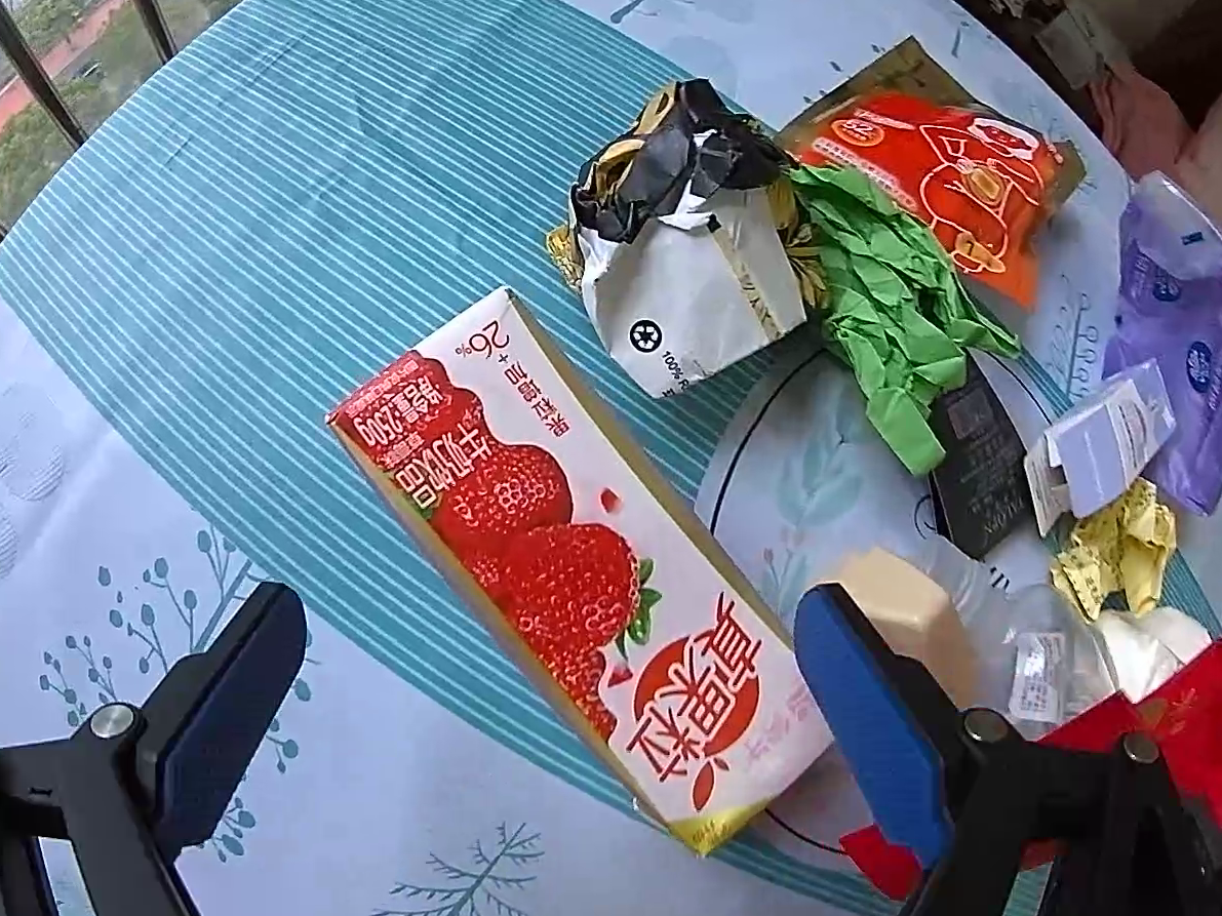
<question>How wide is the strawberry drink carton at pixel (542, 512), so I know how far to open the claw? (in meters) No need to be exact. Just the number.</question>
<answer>0.05</answer>
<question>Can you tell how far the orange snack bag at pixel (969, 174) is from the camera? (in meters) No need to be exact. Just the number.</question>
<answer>0.19</answer>
